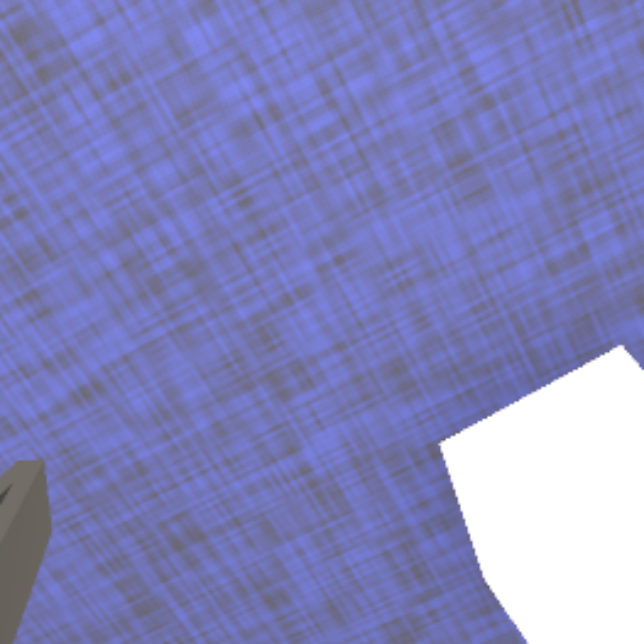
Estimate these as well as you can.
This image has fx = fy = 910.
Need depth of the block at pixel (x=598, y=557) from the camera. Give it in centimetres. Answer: Maybe 20.7 centimetres.
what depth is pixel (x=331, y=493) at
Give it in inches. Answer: I'd estimate 10.5 inches.
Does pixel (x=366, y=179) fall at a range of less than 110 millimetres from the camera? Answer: No
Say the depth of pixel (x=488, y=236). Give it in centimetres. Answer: I'd say 23.8 centimetres.
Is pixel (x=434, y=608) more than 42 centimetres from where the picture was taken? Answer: No
